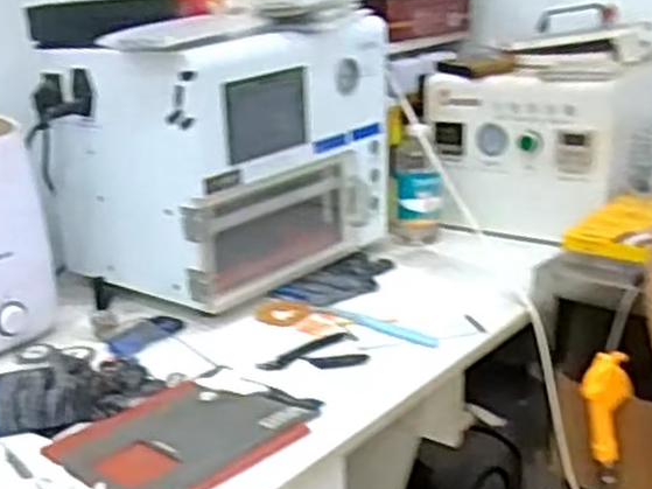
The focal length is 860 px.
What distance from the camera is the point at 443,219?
130.6 cm

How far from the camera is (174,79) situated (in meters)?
0.947

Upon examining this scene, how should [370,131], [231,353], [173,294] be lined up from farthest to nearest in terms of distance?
[370,131]
[173,294]
[231,353]

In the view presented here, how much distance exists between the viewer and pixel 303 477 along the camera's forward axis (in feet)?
2.501

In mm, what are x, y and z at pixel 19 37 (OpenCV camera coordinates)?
(-394, -266, 1100)

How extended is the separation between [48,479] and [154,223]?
0.402m

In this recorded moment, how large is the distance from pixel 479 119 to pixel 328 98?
277 millimetres

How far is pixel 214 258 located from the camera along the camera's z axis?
102.6 centimetres

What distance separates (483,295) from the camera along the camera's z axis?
109.6 cm

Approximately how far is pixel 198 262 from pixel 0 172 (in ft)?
0.815

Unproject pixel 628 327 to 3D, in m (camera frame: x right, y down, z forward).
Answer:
(0.323, 0.091, 0.973)

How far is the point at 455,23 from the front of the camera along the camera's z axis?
153.1cm

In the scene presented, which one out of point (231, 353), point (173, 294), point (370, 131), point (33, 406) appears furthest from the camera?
point (370, 131)

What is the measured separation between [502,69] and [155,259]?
0.591m

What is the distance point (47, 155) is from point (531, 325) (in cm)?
64.5

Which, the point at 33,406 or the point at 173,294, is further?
the point at 173,294

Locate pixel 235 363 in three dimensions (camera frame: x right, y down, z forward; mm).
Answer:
(-99, 129, 929)

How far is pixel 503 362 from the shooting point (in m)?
1.127

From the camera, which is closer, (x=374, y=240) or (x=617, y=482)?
(x=617, y=482)

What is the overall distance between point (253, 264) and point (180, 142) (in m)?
0.201

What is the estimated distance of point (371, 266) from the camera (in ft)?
3.953

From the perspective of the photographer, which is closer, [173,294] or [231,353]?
[231,353]

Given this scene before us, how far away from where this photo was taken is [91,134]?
1064 millimetres
